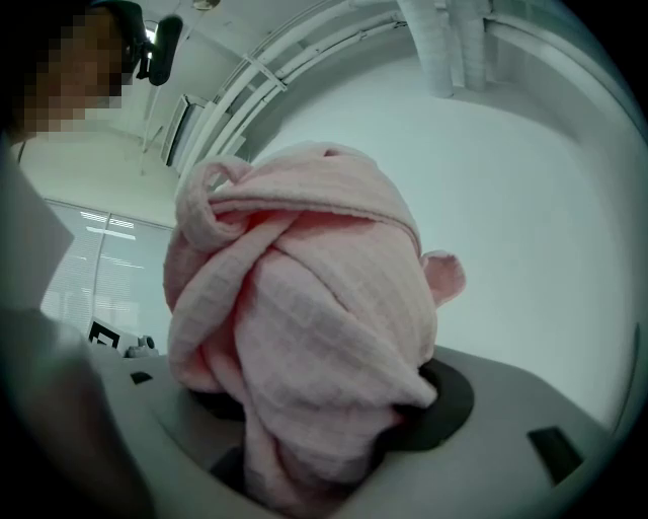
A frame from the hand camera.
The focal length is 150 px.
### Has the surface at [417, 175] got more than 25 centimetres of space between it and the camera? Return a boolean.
true

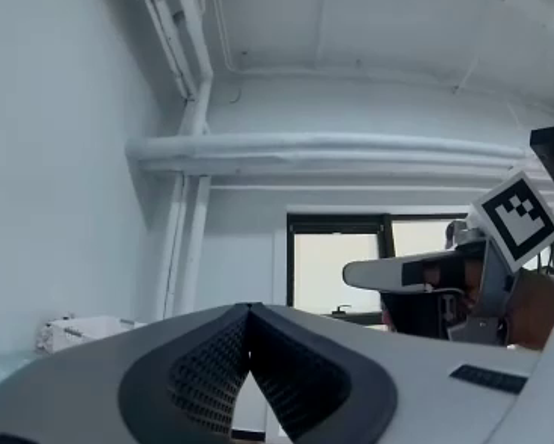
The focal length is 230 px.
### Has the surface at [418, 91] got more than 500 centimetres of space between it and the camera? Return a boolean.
false

